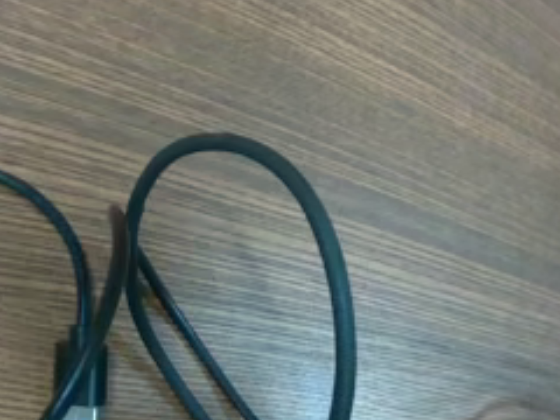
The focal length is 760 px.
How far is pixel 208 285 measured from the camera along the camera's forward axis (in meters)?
0.244

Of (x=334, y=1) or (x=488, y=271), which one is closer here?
(x=334, y=1)

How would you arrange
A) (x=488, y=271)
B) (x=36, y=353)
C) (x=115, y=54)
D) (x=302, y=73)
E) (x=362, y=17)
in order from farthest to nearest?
(x=488, y=271), (x=362, y=17), (x=302, y=73), (x=115, y=54), (x=36, y=353)

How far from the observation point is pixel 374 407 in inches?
11.17

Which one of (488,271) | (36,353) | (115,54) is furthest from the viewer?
(488,271)

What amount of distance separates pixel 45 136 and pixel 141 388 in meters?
0.080

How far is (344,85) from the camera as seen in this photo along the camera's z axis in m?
0.290

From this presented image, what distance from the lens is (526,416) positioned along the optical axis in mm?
338

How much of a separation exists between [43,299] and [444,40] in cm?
20.3

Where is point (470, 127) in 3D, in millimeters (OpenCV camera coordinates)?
(81, -35, 332)

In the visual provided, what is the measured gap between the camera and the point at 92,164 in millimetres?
224

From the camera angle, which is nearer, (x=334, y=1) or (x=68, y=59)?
(x=68, y=59)

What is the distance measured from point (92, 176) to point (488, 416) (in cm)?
20.1

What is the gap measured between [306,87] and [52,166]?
4.03 inches

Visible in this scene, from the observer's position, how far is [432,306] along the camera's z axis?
308mm

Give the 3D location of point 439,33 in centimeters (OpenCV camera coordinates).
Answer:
(6.6, -7.3, 32.5)

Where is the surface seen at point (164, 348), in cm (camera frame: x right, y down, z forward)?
(-3.6, 4.3, 23.2)

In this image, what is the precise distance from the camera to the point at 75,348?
213mm

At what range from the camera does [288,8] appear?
0.276 meters

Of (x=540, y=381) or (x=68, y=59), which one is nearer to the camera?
(x=68, y=59)

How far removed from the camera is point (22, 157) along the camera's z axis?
211 mm

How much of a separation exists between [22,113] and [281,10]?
105 millimetres
